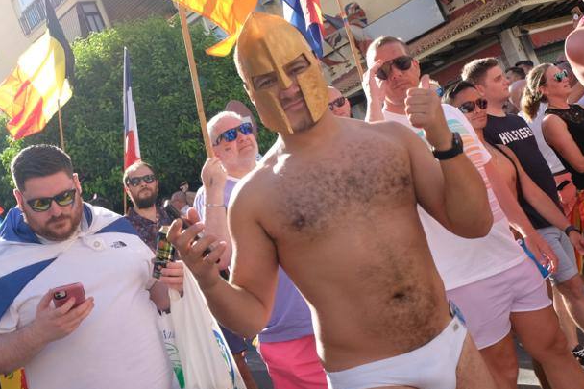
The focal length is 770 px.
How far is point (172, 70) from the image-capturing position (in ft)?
60.2

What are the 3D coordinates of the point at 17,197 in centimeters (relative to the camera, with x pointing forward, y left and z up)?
(334, 115, -1)

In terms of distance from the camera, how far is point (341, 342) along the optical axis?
8.21ft

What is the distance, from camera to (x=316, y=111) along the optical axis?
98.7 inches

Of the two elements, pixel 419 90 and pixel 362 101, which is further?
pixel 362 101

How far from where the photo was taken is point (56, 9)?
2715 cm

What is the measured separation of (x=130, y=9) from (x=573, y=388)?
24.4 m

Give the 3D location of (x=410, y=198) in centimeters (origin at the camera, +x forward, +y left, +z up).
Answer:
(254, -40, -1)

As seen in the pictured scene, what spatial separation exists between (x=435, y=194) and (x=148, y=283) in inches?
57.5

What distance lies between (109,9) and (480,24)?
14.6m

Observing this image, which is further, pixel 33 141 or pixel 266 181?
pixel 33 141

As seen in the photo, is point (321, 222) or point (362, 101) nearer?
point (321, 222)

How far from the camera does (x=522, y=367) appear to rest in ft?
19.5

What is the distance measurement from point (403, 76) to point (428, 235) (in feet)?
2.73

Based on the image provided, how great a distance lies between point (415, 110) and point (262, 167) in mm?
602

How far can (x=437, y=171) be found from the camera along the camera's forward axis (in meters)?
2.53

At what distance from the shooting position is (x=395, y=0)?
18942 millimetres

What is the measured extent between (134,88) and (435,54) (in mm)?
7278

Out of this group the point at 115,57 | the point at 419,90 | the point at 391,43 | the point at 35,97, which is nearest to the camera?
the point at 419,90

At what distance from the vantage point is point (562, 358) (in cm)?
350

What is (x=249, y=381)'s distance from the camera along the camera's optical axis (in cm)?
591

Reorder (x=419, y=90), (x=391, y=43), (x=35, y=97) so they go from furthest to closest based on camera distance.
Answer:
(x=35, y=97)
(x=391, y=43)
(x=419, y=90)

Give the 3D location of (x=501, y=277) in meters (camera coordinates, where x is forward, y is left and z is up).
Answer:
(3.58, -0.99, -0.39)
